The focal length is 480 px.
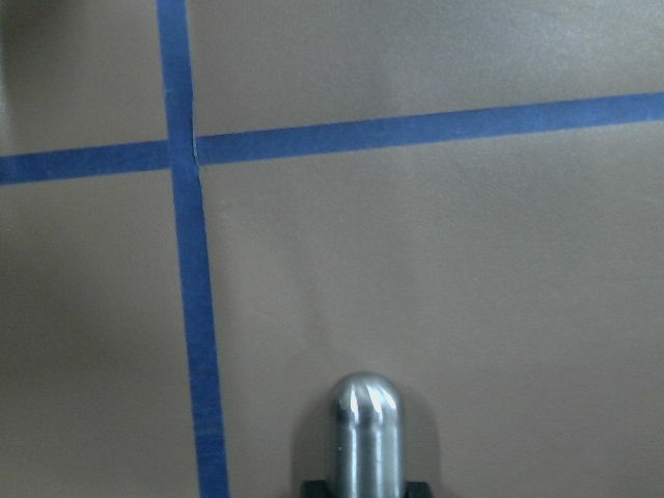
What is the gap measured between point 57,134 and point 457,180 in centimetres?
13.5

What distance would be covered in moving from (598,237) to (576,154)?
2.9 cm

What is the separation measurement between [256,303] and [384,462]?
6.4 cm

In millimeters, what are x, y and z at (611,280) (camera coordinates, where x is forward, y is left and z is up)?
(162, -94, -10)

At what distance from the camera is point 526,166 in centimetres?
16.3

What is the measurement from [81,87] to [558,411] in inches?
7.58

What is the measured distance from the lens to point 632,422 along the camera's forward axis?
16.0cm

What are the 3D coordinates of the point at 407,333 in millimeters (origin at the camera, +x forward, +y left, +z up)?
(160, -25, -27)

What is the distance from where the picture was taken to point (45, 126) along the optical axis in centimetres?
16.1

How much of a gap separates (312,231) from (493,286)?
0.207ft

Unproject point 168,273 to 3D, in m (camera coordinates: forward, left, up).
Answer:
(0.160, 0.054, -0.007)

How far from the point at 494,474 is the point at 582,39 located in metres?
0.15

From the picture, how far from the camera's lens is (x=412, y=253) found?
0.16 metres

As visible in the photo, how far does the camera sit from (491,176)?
0.16 m

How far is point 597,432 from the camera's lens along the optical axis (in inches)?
6.29

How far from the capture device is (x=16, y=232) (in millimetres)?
160

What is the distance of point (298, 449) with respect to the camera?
0.520 ft

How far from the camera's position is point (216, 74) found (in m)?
0.16
